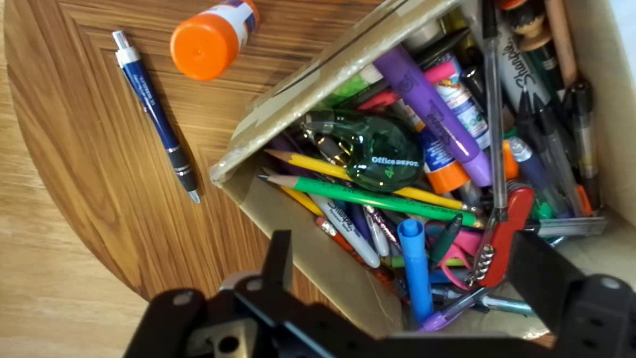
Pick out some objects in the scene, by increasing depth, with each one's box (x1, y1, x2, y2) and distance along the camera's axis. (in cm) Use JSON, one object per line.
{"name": "orange glue stick", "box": [170, 0, 259, 81], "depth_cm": 18.4}
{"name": "purple highlighter", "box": [374, 45, 492, 187], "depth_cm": 22.3}
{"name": "black pen", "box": [483, 0, 508, 223], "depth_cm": 22.7}
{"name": "black pen", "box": [566, 81, 602, 215], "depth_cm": 23.0}
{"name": "green correction tape dispenser", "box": [299, 109, 424, 192], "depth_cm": 24.9}
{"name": "yellow pencil", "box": [264, 150, 481, 213], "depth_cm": 25.1}
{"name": "green pencil", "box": [258, 175, 485, 228], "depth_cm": 25.6}
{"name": "black pen", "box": [534, 94, 584, 217], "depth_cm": 27.0}
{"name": "blue pen", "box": [112, 31, 200, 203], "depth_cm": 27.6}
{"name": "blue marker", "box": [397, 219, 434, 324], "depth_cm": 27.6}
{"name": "yellow pencil", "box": [263, 168, 325, 217], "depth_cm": 28.0}

